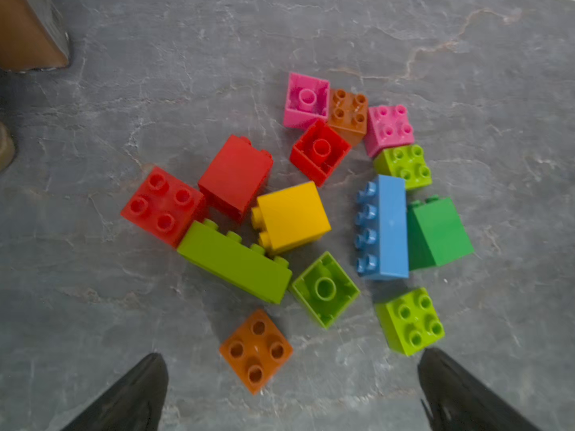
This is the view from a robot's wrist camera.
Q: How much farther forward along the approach axis is the green brick near (x=216, y=252) than the fingertips? (in m) Roughly is fine.
A: about 0.06 metres
Q: How far is it from the fingertips to the orange brick near (x=256, y=350)? (in m) Roughly is fine.
A: about 0.06 metres
Q: From the jaws, how far left or right is the green brick near (x=216, y=252)? (in m) Roughly is fine.
A: left by 0.04 metres
Q: Should the hand be moved left or right to match up with the lime oblong brick near (x=408, y=318)?
A: right
